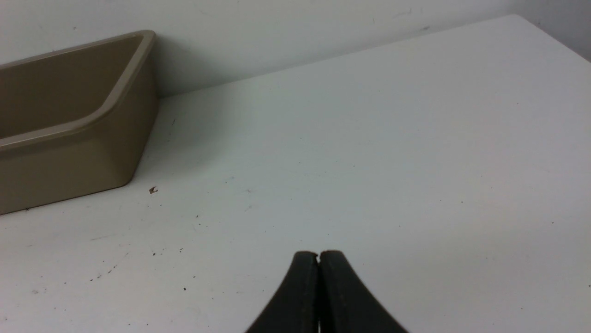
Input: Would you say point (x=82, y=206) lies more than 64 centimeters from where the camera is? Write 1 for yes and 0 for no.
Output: 0
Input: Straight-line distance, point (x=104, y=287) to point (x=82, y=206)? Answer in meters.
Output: 0.125 meters
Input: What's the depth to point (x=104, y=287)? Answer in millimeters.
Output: 328 millimeters
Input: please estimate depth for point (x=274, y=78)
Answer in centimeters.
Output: 55.1 centimeters
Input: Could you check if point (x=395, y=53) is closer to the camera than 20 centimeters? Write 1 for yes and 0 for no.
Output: 0
